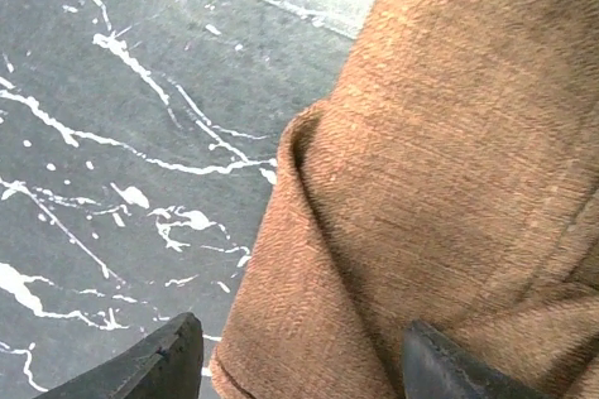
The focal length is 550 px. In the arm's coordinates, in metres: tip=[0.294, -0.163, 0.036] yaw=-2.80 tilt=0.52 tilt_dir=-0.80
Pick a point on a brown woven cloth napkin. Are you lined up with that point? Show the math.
Brown woven cloth napkin: at (458, 210)
Going straight down, the gripper lands at: (299, 324)
Offset right in the image ≈ 0.038 m
Offset up in the image ≈ 0.033 m
Image right, in the arm's axes = (cos(yaw), sin(yaw)) = (cos(-2.80), sin(-2.80)) = (-0.942, -0.335)
Image up, in the arm's axes = (-sin(yaw), cos(yaw)) = (0.335, -0.942)
Move = offset right × image right + offset up × image up = 0.038 × (-0.942, -0.335) + 0.033 × (0.335, -0.942) = (-0.025, -0.044) m
Target = tip + move = (0.294, -0.163) + (-0.025, -0.044) = (0.269, -0.207) m
Length of the move = √((-0.025)² + (-0.044)²) = 0.051 m
Lined up (within 0.02 m)? 0.051 ≥ 0.02, so no
